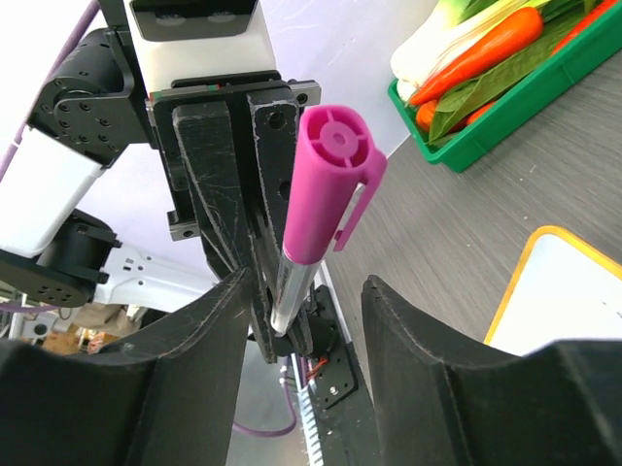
| estimated 3D distance, the surface at x=203, y=111 to the carrot seen at x=476, y=53 | 17.4 in |
| estimated depth of the green plastic tray seen at x=515, y=121 | 19.0 in |
| depth to the round pink cap seen at x=330, y=175 | 2.5 in |
